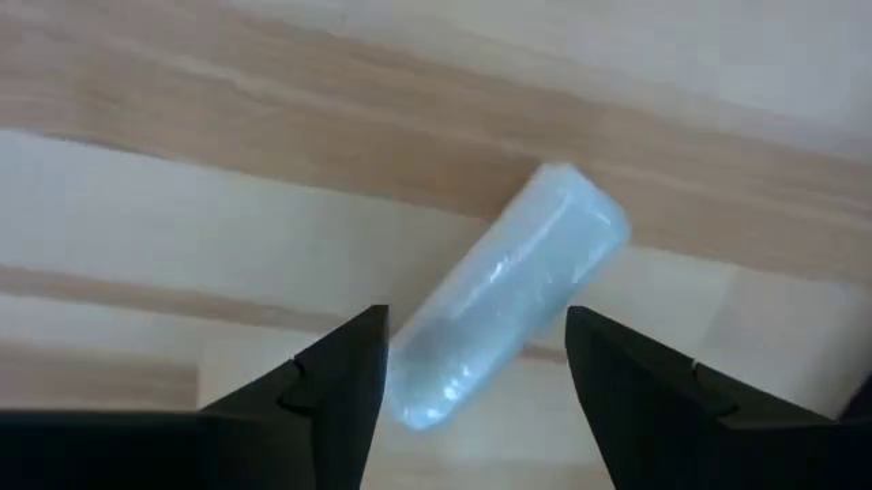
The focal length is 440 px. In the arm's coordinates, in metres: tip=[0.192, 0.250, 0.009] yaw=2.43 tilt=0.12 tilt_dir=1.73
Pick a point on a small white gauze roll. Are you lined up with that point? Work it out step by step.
Small white gauze roll: pixel (504, 294)
Where the gripper would land: (473, 305)
Error right in the image ≈ 0.009 m
Error up in the image ≈ 0.002 m
Image right, in the arm's axes = (cos(yaw), sin(yaw)) = (cos(2.43), sin(2.43)) = (-0.757, 0.653)
Image up, in the arm's axes = (-sin(yaw), cos(yaw)) = (-0.653, -0.757)
Move = error right · image right + error up · image up = 0.009 · (-0.757, 0.653) + 0.002 · (-0.653, -0.757) = (-0.008, 0.004) m
New position = tip + move = (0.192, 0.250) + (-0.008, 0.004) = (0.184, 0.254) m
Distance to move = √((-0.008)² + 0.004²) = 0.009 m
Lined up (within 0.02 m)? 0.009 < 0.02, so yes
